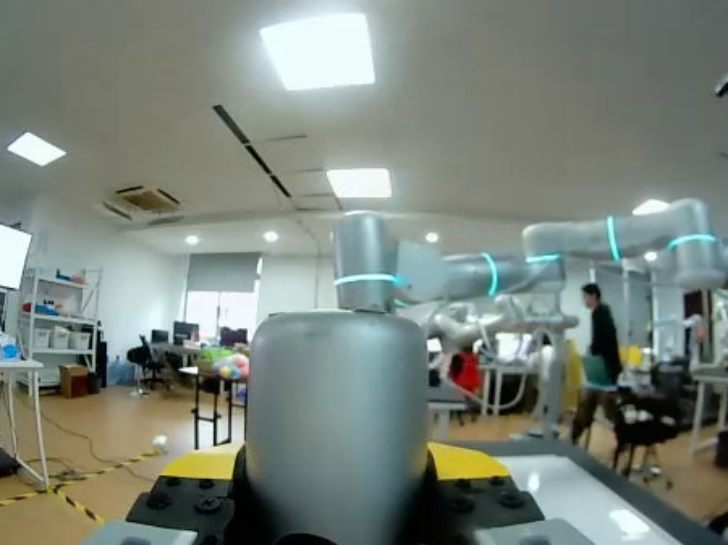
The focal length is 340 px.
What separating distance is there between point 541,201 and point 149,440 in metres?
4.690

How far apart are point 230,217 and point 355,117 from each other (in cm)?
255.7

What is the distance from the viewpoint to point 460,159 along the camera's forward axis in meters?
2.949

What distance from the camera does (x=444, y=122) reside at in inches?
96.22

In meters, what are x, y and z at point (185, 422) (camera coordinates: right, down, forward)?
(-1.870, 1.562, 2.993)

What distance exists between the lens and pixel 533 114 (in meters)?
2.163

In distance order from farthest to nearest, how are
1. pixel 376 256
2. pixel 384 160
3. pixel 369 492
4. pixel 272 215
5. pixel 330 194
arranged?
pixel 272 215 > pixel 330 194 > pixel 384 160 > pixel 376 256 > pixel 369 492

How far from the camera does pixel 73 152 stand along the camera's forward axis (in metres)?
2.304

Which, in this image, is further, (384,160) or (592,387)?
(384,160)

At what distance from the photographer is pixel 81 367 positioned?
10.066ft

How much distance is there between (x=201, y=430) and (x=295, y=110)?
2.919m

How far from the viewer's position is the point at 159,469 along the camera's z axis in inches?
69.36

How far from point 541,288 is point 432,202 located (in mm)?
3301

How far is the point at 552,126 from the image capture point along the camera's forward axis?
226.5 centimetres

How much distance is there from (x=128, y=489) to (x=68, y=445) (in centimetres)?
88.2

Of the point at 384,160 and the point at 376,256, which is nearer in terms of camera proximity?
the point at 376,256

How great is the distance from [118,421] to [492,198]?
4.643 metres

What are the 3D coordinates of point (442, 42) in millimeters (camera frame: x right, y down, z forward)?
(479, -1360, 1654)

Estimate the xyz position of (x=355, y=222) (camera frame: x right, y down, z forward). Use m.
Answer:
(-0.014, -0.082, 0.557)

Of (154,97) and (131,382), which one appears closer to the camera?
(154,97)

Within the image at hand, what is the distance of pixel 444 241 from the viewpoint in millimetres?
4945

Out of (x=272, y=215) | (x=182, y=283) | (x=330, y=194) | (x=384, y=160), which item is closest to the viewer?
(x=384, y=160)

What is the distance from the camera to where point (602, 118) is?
1.984 m
